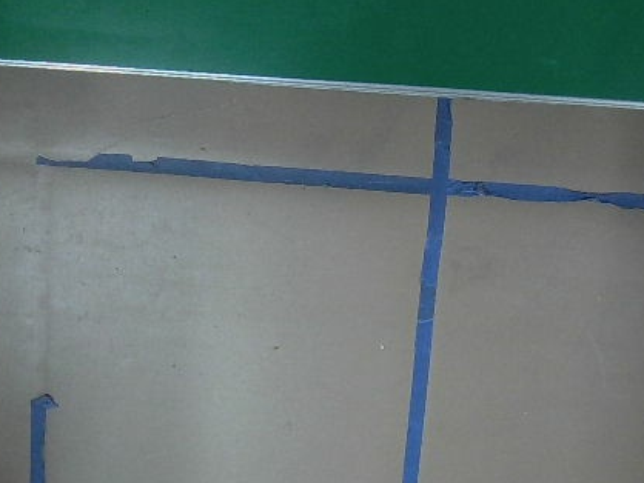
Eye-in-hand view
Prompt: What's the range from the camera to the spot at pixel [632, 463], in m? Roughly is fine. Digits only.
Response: 0.45

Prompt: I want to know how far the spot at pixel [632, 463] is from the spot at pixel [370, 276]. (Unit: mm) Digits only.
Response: 210

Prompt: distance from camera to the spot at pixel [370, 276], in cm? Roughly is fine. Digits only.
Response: 45

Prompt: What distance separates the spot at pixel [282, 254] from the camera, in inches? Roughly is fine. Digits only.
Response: 18

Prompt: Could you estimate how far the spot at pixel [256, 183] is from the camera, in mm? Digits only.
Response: 447

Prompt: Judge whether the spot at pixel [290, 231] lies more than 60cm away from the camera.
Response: no

